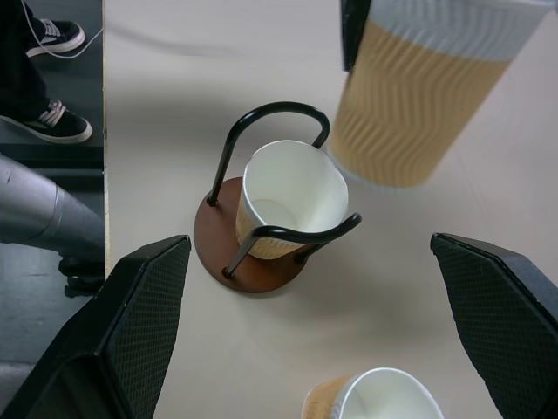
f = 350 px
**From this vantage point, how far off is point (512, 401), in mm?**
68 mm

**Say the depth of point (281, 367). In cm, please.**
27.3 cm

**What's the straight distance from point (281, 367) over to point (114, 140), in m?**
0.242 m

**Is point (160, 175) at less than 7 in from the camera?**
no

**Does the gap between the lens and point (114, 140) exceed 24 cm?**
yes

